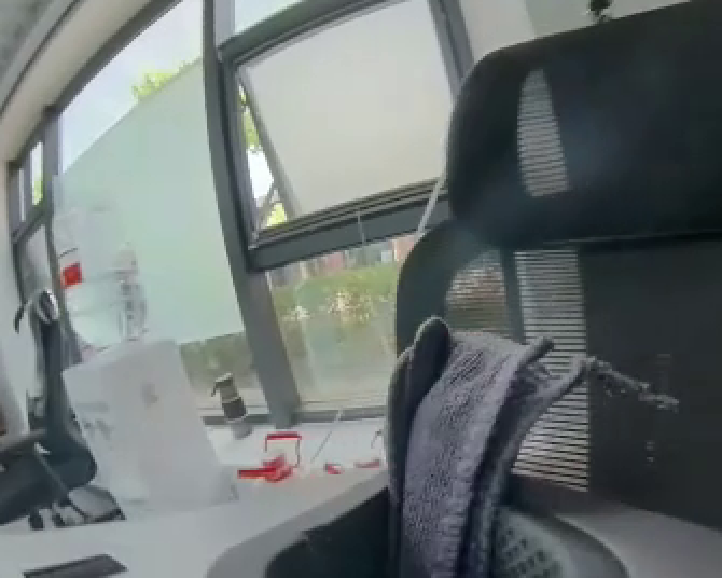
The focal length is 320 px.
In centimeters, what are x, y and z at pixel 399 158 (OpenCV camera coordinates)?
(12.7, -46.3, 111.6)

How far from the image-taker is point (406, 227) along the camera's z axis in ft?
3.384

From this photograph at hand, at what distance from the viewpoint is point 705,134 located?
111mm

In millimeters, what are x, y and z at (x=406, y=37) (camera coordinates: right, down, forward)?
(130, -912, 1024)

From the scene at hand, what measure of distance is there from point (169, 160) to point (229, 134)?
40.6cm

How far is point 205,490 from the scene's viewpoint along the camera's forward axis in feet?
3.260

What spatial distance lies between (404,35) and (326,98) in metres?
0.366

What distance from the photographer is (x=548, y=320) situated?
20.4 cm

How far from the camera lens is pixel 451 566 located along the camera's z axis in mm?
66

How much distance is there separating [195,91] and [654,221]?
1.691 meters

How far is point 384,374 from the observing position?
1.214 metres

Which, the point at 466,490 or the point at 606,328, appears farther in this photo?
the point at 606,328

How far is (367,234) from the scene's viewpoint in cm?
107.9

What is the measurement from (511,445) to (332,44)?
56.91 inches

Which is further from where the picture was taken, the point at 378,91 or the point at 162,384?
the point at 378,91

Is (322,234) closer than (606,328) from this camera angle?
No

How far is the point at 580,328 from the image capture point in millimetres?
184
